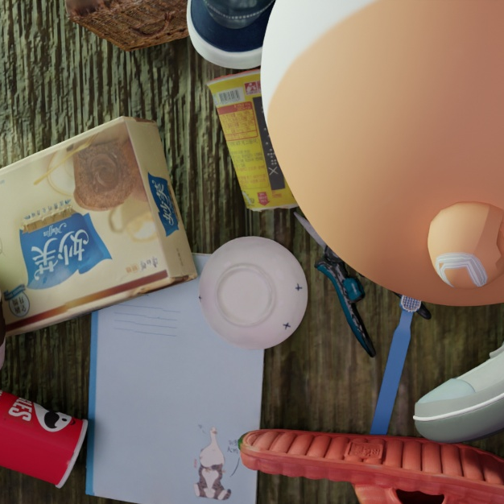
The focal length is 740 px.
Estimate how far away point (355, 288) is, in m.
0.636
